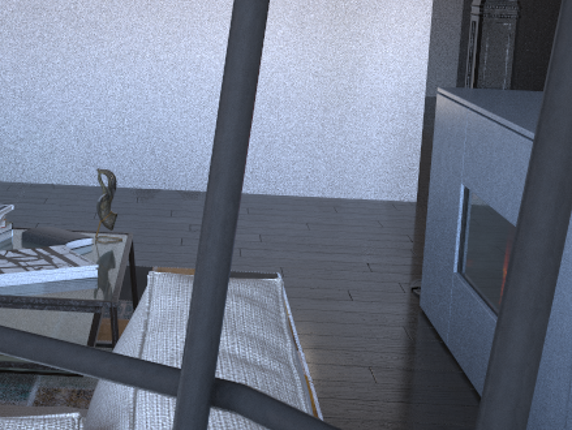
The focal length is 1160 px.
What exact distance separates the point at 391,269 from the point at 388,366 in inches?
50.4

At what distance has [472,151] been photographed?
3.75 m

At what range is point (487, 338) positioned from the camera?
3491 mm

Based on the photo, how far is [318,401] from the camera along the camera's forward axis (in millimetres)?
3419

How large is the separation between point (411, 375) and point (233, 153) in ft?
11.2

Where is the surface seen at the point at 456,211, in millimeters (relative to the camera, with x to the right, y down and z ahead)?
(559, -13, 3933)

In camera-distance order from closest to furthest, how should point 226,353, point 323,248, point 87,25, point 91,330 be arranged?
point 226,353
point 91,330
point 323,248
point 87,25

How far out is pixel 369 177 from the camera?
653 centimetres

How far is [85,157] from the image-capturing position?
6379 mm

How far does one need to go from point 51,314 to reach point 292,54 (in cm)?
326

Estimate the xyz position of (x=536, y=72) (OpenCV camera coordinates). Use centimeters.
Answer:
(201, -116, 964)

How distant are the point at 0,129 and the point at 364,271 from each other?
2.44 m

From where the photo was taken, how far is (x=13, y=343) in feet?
1.44

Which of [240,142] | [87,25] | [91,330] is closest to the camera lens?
[240,142]

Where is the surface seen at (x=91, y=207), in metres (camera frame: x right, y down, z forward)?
(-0.99, -0.03, 5.84)

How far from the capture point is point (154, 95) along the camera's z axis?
633 centimetres

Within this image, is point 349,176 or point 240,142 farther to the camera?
point 349,176

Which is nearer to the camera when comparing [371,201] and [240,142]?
[240,142]

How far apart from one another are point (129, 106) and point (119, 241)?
2.98m

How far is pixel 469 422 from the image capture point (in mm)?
3377

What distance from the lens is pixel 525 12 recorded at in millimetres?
9986

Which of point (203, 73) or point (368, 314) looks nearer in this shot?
point (368, 314)

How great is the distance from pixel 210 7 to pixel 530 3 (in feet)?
14.4
